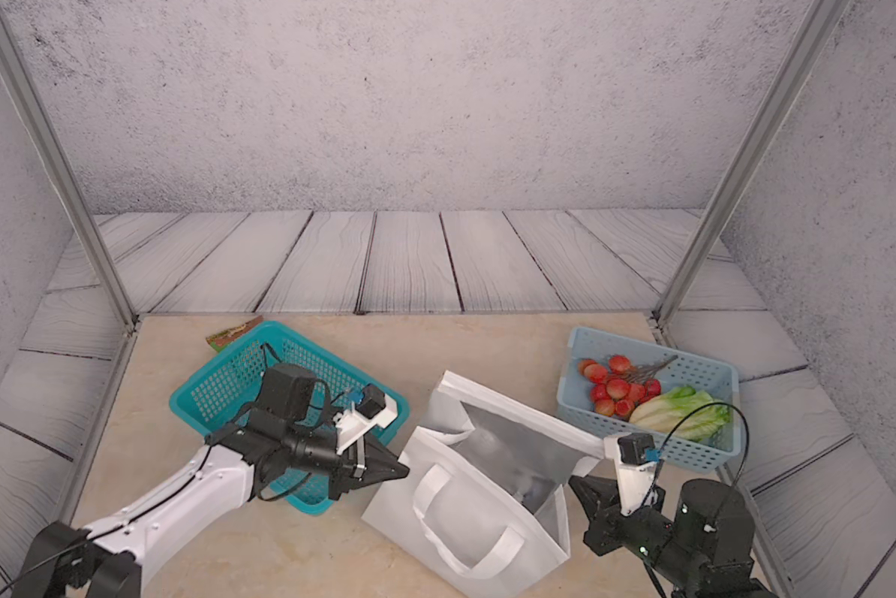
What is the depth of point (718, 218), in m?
1.056
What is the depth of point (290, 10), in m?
0.828
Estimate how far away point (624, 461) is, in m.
0.654
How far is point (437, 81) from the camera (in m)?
0.904
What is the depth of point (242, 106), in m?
0.932
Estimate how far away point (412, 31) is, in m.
0.848
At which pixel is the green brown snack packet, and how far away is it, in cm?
(217, 340), 117.5 cm
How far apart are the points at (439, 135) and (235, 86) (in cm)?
34.5
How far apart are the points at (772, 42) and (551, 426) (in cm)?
69.4
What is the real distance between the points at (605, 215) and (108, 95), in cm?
90.7
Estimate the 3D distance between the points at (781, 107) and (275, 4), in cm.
79.9
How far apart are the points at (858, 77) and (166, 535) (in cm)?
104.5
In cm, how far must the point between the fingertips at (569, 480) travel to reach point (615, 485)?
10.7
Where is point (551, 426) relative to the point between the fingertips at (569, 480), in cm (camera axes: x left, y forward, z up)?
4.4, -5.6, 8.0
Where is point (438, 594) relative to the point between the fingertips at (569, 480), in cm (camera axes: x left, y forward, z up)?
16.6, 8.1, -18.8
